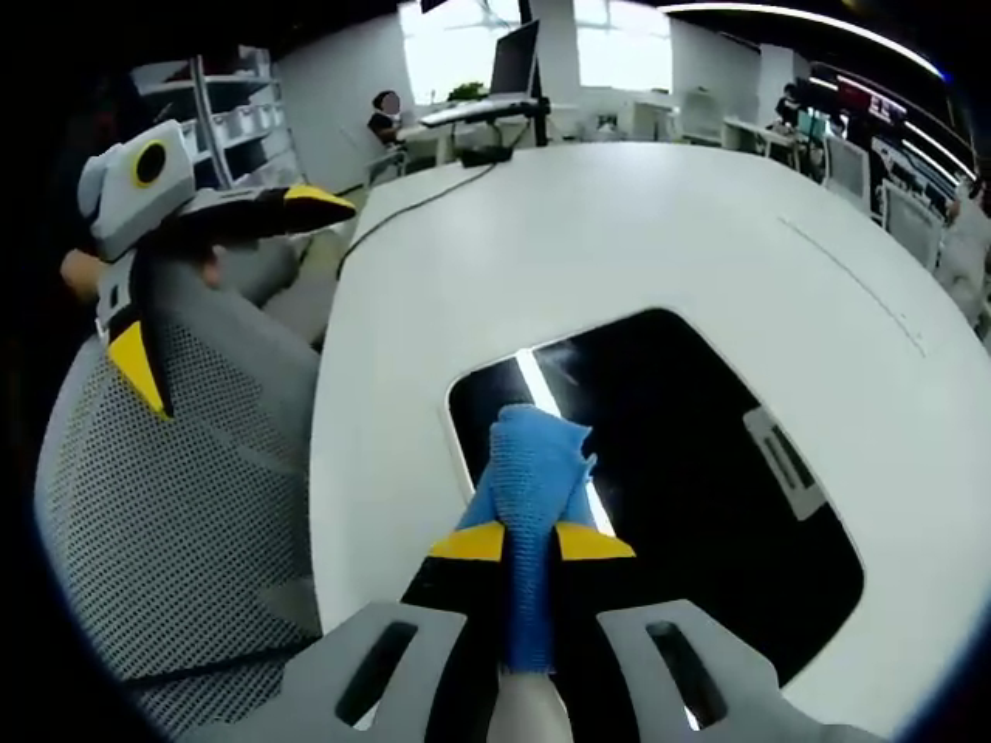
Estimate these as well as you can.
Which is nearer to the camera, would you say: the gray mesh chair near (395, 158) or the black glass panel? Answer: the black glass panel
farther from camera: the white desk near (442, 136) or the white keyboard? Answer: the white desk
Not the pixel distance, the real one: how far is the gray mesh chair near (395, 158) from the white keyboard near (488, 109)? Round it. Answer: 1.76m
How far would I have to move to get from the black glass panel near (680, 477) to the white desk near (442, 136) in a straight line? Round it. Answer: 2.06m
